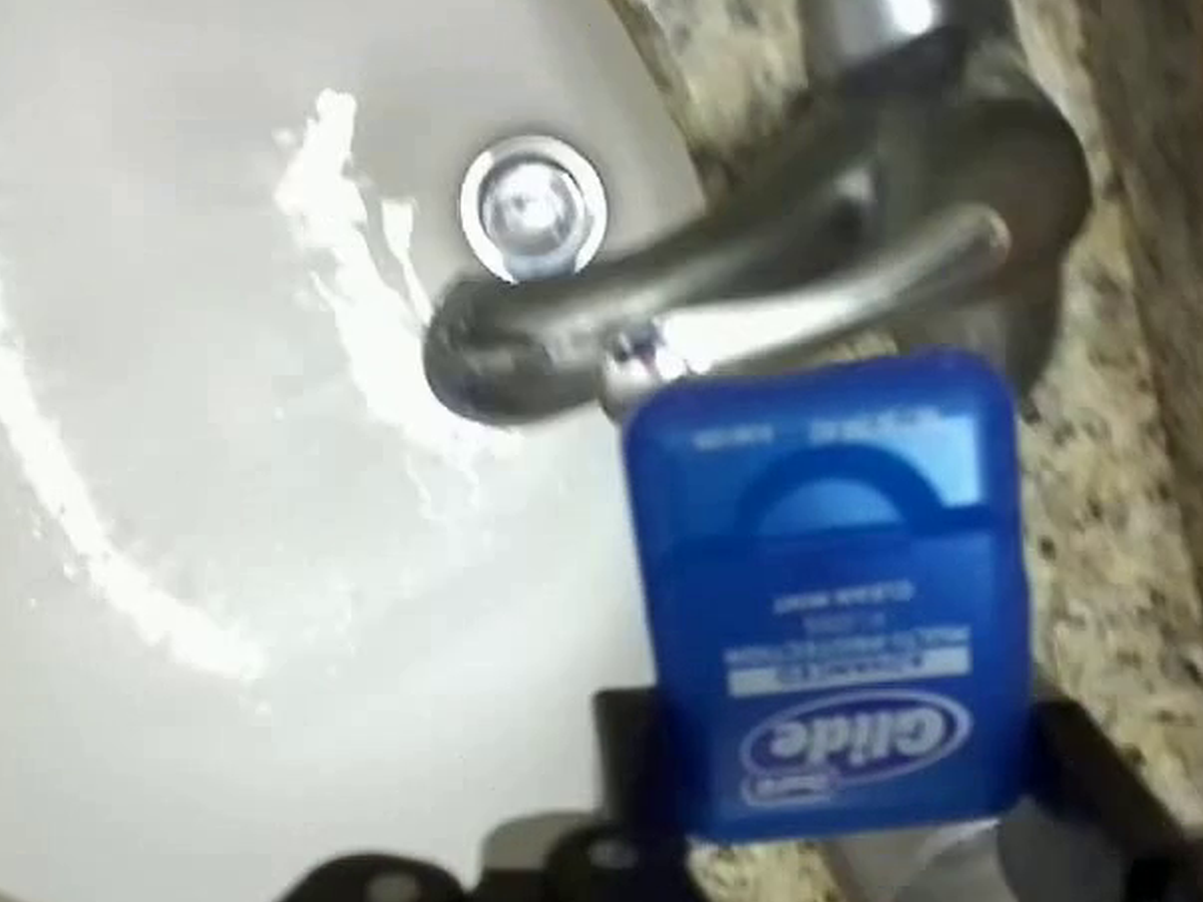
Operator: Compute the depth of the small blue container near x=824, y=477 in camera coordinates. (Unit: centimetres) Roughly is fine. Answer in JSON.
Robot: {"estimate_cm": 14}
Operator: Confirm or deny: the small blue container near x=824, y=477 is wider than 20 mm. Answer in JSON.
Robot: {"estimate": true}
